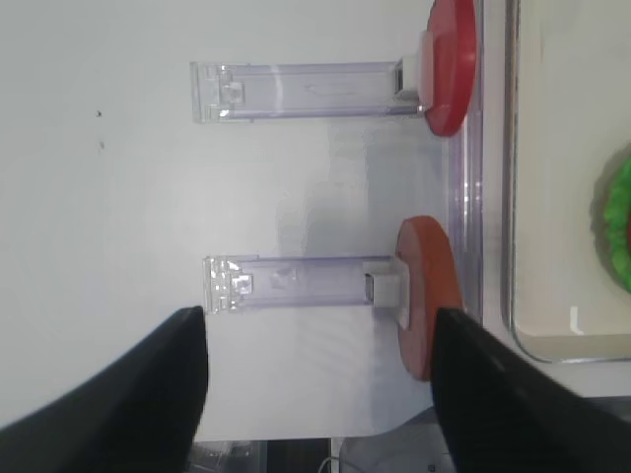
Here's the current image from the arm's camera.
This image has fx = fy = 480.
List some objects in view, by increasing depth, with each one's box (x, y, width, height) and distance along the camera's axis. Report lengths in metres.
clear plastic slider with red disc: [190, 0, 287, 136]; 0.267 m
beige plastic tray: [505, 0, 126, 362]; 0.319 m

